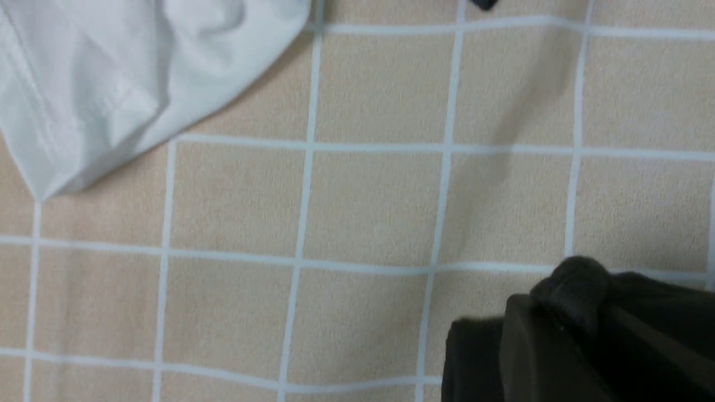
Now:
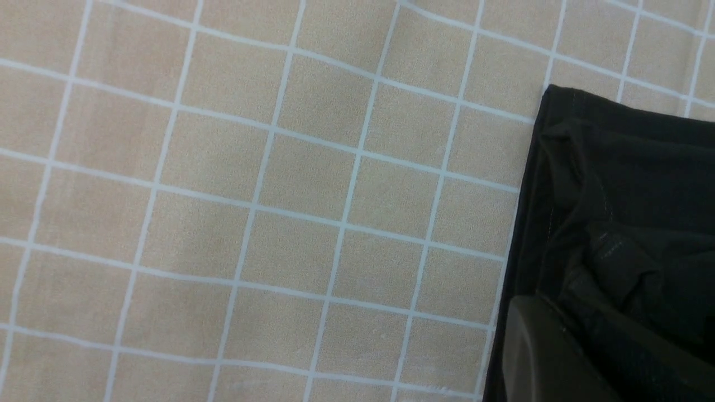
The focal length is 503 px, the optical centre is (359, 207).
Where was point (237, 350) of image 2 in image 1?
out of view
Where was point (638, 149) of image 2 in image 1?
out of view
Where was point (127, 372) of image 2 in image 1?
out of view
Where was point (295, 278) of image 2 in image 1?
out of view
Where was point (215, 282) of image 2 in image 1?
out of view
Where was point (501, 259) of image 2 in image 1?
out of view
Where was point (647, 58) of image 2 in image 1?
out of view
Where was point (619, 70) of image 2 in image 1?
out of view
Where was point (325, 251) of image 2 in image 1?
out of view
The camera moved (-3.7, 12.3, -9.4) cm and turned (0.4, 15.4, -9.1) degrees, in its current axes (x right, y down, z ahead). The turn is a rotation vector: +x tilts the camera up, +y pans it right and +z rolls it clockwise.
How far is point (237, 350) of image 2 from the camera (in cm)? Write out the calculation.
Same point in image 1: out of view, so can't triangulate
Estimated depth ≈ 25.9 cm
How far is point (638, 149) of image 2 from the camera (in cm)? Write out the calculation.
Same point in image 1: out of view, so can't triangulate
Estimated depth ≈ 29.9 cm
